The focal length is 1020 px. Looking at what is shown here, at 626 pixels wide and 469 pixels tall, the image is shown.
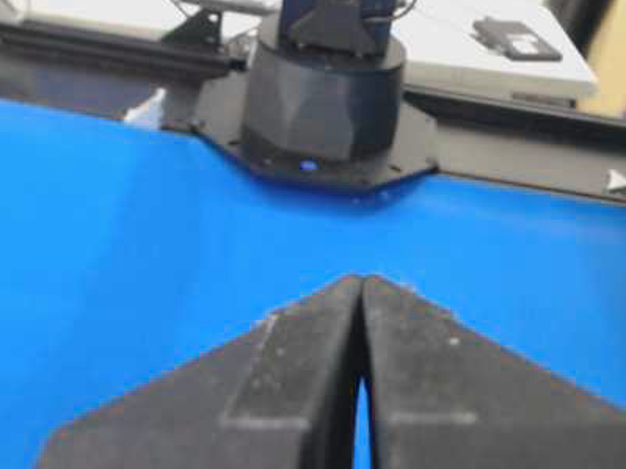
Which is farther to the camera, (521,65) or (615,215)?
(521,65)

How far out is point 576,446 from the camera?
8.3 centimetres

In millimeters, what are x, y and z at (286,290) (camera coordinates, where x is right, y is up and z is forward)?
(-17, -36, 656)

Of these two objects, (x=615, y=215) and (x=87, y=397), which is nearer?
(x=87, y=397)

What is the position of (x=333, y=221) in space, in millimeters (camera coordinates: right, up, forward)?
(15, 9, 726)

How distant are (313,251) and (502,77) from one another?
1.677ft

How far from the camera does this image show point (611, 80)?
8.068ft

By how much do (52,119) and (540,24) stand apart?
0.702 m

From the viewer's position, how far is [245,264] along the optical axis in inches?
26.49

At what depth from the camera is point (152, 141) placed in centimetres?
77.5

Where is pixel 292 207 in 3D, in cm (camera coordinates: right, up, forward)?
(-1.4, 1.9, 73.4)

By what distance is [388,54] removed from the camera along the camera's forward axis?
77.1cm

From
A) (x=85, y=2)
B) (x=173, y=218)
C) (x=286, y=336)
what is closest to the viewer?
(x=286, y=336)

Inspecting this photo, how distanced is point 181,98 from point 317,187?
175mm

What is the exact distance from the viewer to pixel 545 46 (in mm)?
1185

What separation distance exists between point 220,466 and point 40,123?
720mm

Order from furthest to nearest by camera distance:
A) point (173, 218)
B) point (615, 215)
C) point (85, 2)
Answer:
point (85, 2), point (615, 215), point (173, 218)

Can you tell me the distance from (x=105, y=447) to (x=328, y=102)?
2.210ft

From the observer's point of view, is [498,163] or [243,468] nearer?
[243,468]

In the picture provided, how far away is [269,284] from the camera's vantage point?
65.9cm

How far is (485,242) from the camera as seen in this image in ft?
2.403

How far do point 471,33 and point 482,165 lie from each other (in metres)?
0.422

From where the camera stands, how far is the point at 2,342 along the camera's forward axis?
572 mm
